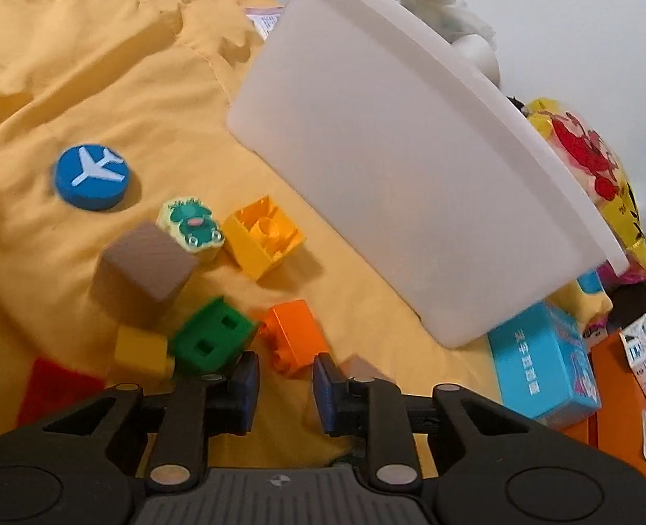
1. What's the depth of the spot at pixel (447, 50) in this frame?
0.164 m.
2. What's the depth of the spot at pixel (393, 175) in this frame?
0.224 m.
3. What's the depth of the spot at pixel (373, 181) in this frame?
0.232 m.
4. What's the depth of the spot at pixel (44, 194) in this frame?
0.144 m.
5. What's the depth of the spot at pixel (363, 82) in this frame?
0.204 m.
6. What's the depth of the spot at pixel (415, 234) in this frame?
0.236 m.
